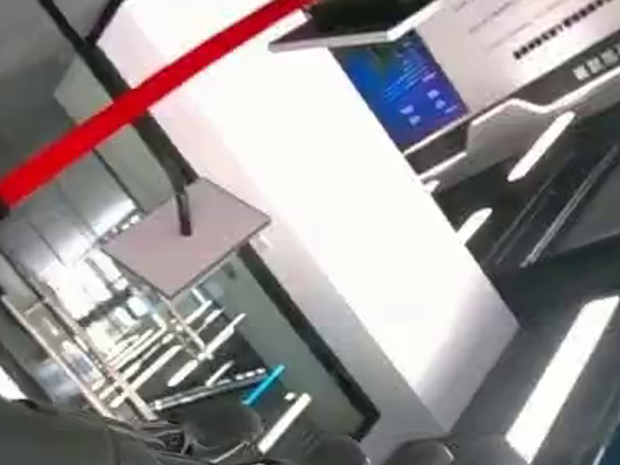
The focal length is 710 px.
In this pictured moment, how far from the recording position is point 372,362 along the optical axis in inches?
142.35

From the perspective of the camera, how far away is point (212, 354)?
419.9 cm

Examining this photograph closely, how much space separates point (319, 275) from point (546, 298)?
55.39 inches

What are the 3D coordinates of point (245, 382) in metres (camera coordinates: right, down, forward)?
(-0.380, 0.903, 4.238)

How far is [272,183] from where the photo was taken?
3433mm

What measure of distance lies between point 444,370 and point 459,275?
550 mm

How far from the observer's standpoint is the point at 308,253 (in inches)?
136.31

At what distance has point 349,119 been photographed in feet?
12.417

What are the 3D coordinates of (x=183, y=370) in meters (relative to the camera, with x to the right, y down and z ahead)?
(-0.728, 0.806, 4.108)

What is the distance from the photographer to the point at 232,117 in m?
3.415

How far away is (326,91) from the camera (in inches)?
147.81

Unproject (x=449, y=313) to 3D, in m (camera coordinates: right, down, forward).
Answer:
(0.757, 0.438, 3.781)

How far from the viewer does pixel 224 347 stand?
423.8 centimetres

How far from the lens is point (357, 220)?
3640mm
